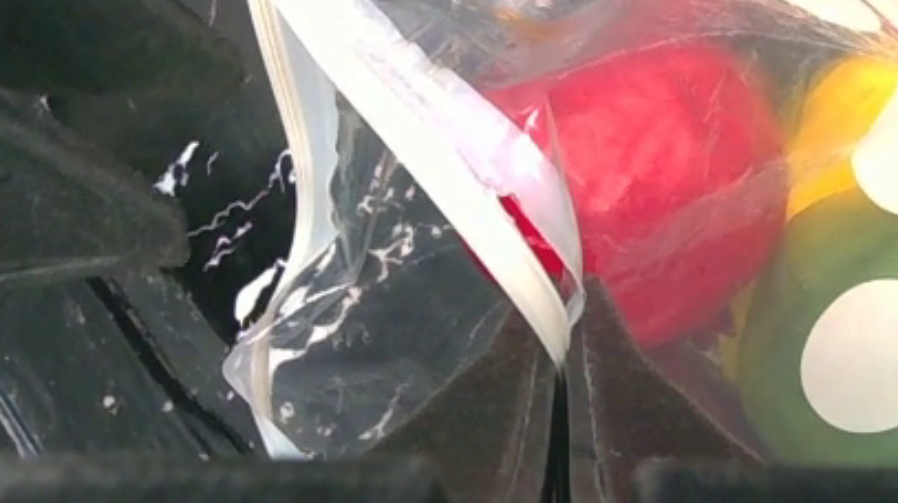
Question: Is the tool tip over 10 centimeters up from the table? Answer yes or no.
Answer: yes

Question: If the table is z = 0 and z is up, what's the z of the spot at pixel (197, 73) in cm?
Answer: It's 11.8 centimeters up.

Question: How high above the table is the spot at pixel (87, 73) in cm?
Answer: It's 13.1 centimeters up.

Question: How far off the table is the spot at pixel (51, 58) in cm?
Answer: It's 13.7 centimeters up.

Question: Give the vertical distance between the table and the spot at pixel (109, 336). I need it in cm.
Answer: Its height is 0.0 centimeters.

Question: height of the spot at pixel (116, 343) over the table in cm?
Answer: It's 0.0 centimeters up.

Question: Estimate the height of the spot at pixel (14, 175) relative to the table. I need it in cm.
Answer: It's 19.4 centimeters up.

